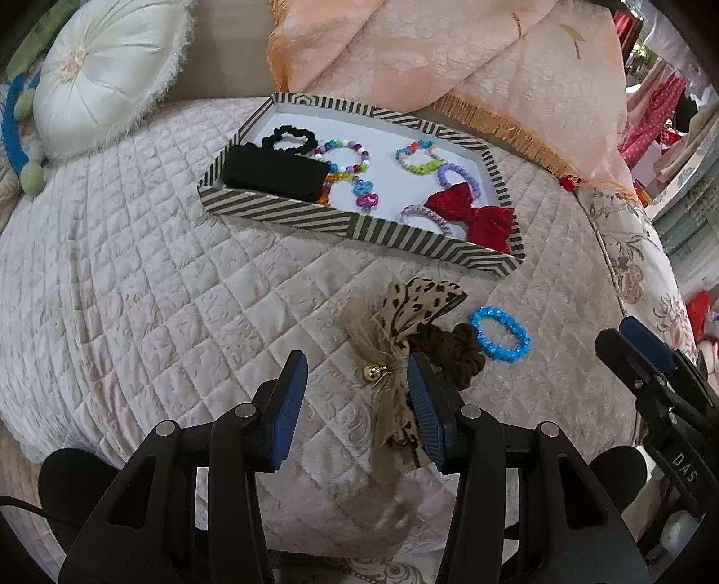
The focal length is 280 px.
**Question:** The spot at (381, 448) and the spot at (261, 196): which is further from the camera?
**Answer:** the spot at (261, 196)

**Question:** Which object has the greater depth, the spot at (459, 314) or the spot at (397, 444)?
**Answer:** the spot at (459, 314)

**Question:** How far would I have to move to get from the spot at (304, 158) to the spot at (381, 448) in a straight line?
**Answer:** 26.7 cm

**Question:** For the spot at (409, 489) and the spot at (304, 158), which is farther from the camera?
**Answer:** the spot at (304, 158)

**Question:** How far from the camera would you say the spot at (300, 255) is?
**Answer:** 23.8 cm

